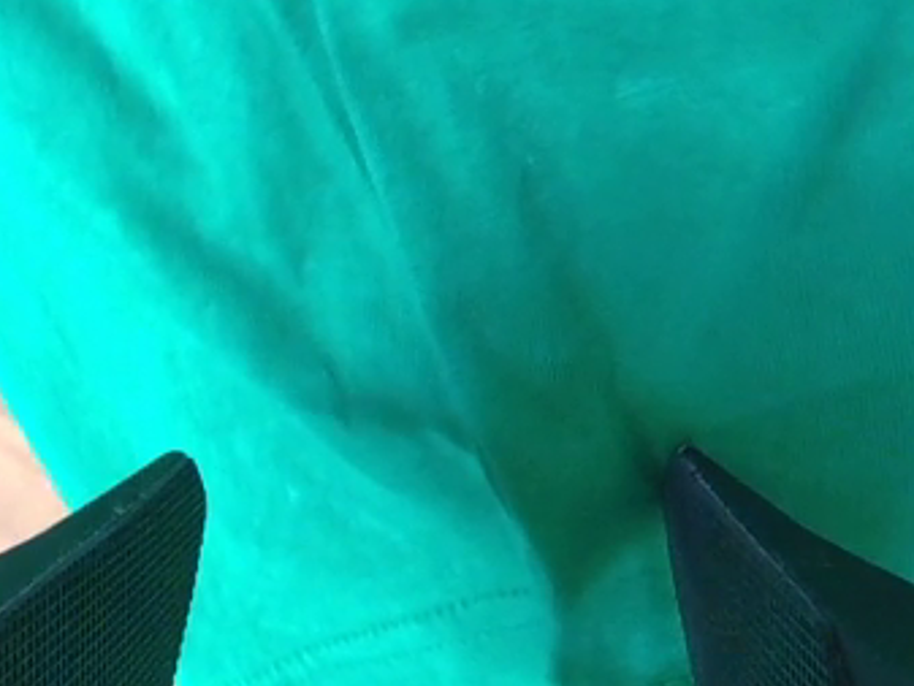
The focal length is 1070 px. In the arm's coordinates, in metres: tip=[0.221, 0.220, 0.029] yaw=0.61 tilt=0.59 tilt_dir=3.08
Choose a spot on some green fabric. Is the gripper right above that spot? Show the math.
Green fabric: pixel (424, 104)
Spot straight below the gripper: (471, 427)
Offset right in the picture: about -0.007 m
Offset up in the picture: about 0.048 m
Picture right, in the arm's axes = (cos(yaw), sin(yaw)) = (cos(0.61), sin(0.61)) = (0.820, 0.573)
Picture up, in the arm's axes = (-sin(yaw), cos(yaw)) = (-0.573, 0.820)
Move = offset right * picture right + offset up * picture up = -0.007 * (0.820, 0.573) + 0.048 * (-0.573, 0.820) = (-0.033, 0.035) m
Target = tip + move = (0.221, 0.220) + (-0.033, 0.035) = (0.188, 0.255) m
Length of the move = sqrt((-0.033)^2 + 0.035^2) = 0.048 m
Lined up (within 0.02 m)? 0.048 >= 0.02, so no
